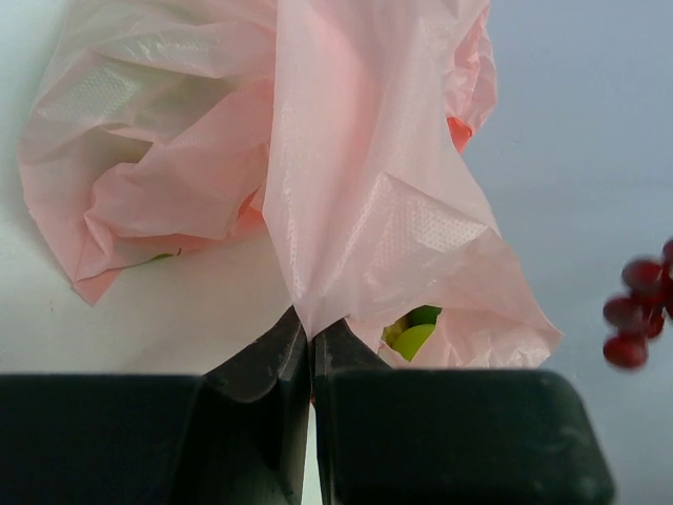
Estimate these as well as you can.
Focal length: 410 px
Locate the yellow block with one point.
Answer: There isn't a yellow block in this view.
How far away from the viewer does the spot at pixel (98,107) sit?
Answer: Around 18.4 cm
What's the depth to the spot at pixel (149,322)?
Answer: Around 18.8 cm
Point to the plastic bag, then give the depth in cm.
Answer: (346,179), 11.0 cm
